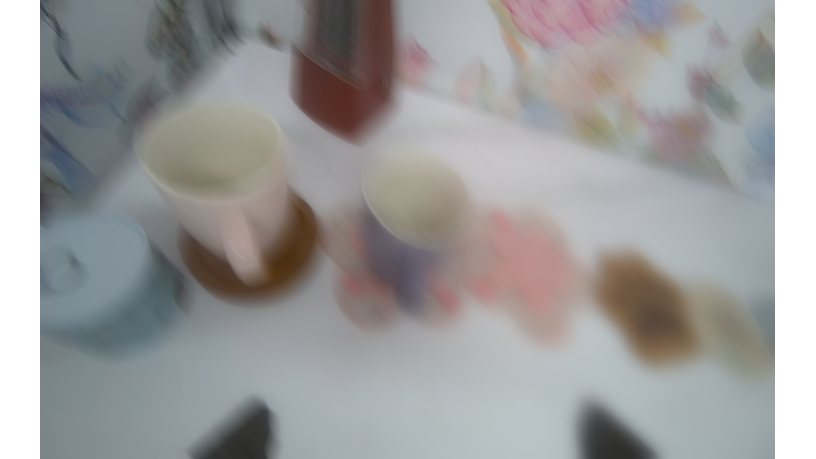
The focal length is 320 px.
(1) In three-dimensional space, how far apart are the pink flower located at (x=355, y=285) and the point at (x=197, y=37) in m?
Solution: 0.428m
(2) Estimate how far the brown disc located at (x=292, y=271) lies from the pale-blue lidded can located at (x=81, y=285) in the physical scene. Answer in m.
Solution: 0.125m
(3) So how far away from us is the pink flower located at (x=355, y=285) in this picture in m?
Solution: 0.293m
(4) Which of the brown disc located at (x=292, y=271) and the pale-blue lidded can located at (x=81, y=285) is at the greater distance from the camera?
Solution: The brown disc
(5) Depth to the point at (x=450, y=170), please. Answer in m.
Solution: 0.274m
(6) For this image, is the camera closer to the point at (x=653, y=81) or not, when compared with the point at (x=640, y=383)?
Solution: Nope
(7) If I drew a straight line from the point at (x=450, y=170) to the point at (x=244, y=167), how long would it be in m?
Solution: 0.165m
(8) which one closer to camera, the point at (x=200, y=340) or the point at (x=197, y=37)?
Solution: The point at (x=200, y=340)
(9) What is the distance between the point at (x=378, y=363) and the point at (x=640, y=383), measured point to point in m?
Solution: 0.256m
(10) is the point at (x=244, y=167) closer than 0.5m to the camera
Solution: Yep
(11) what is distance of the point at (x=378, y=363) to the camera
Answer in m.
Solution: 0.262m
